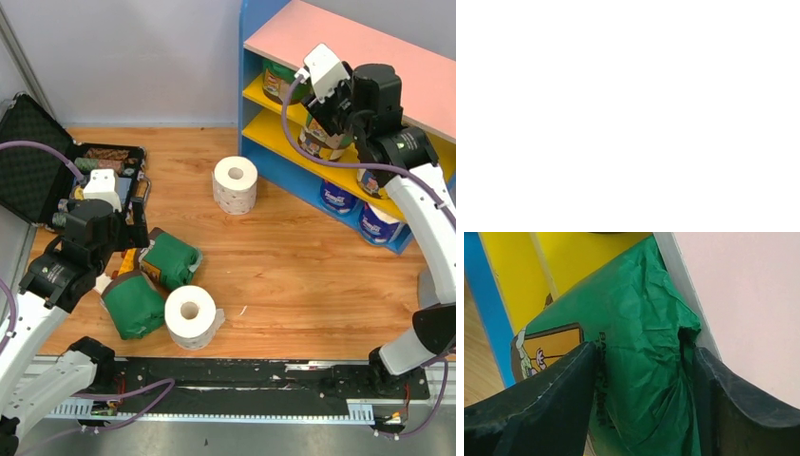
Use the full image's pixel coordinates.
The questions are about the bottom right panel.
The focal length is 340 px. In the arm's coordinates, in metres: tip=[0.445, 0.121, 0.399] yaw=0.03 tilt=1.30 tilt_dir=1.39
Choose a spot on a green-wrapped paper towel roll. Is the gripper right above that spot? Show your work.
Green-wrapped paper towel roll: pixel (641, 305)
Spot straight below the gripper: (643, 352)
Offset right in the image ≈ -0.010 m
Offset up in the image ≈ 0.016 m
Image right, in the arm's axes = (cos(yaw), sin(yaw)) = (cos(0.03), sin(0.03)) = (1.000, 0.030)
Image up, in the arm's axes = (-sin(yaw), cos(yaw)) = (-0.030, 1.000)
Move = offset right × image right + offset up × image up = -0.010 × (1.000, 0.030) + 0.016 × (-0.030, 1.000) = (-0.010, 0.016) m
New position = tip + move = (0.445, 0.121) + (-0.010, 0.016) = (0.435, 0.137) m
Distance to move = √((-0.010)² + 0.016²) = 0.019 m
Lined up (within 0.02 m)? 0.019 < 0.02, so yes
